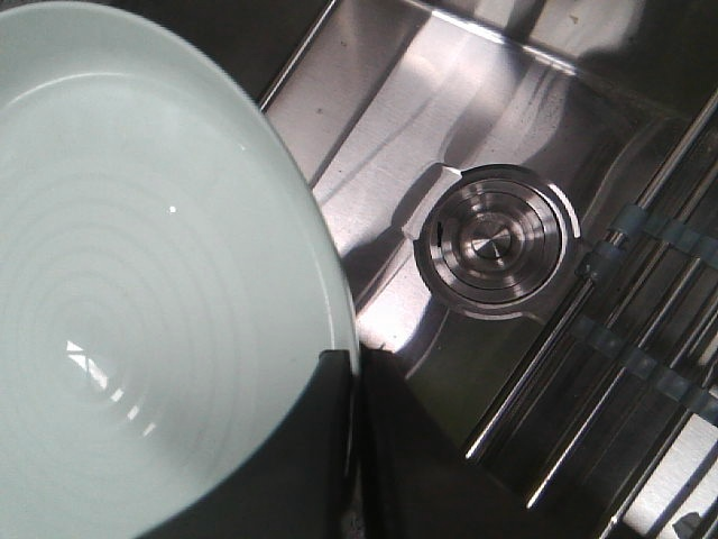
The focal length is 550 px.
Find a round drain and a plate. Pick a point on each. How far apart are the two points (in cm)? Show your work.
Round drain: at (491, 241), depth ≈ 46.4 cm
Plate: at (175, 300), depth ≈ 14.7 cm
Difference in the image plane ≈ 16.1 cm
Depth difference = 46.4 − 14.7 = 31.7 cm
Straight-line distance = √(difference in the image plane² + depth difference²) = √(16.1² + 31.7²) = 35.6 cm
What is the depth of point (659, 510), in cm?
31.5
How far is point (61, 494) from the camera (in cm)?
14.2
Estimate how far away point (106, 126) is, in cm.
14.5
